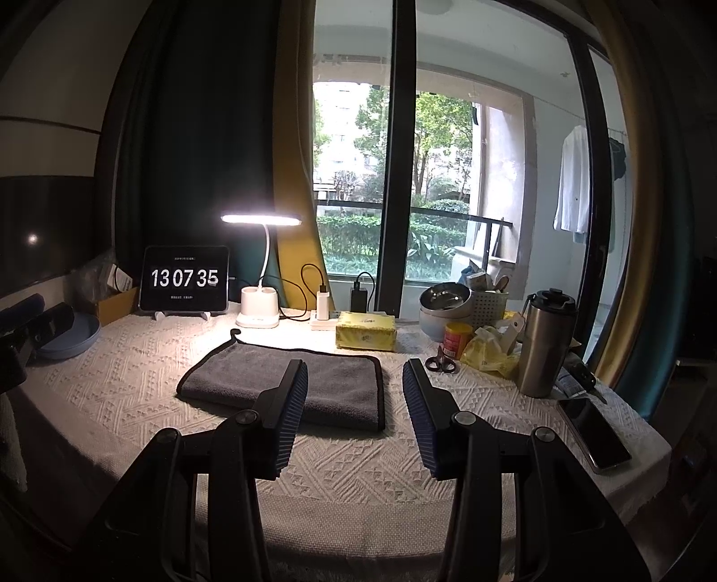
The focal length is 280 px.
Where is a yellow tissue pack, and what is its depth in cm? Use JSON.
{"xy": [357, 330], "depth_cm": 54.2}
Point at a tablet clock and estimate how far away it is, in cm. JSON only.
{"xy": [183, 280], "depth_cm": 61.6}
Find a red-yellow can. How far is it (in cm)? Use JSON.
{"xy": [456, 334], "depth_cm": 50.6}
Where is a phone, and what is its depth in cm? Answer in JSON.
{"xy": [573, 411], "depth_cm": 30.1}
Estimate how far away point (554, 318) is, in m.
0.33
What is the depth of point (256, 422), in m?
0.08
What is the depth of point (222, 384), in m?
0.35
